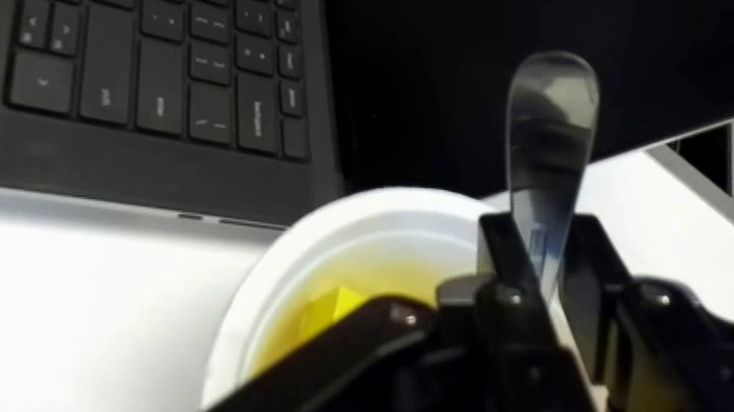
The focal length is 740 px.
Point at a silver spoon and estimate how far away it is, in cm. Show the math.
Pixel: (555, 82)
Opposite edges: (508, 171), (581, 180)
Size in the image = √((581 − 508)² + (180 − 171)²) = 74 px
Real size ≈ 1.6 cm
Distance from the camera = focal length × real size ÷ size in the image = 740 × 1.6 ÷ 74 = 16.0 cm
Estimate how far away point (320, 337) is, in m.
0.114
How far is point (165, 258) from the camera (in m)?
0.247
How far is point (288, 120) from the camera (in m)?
0.290
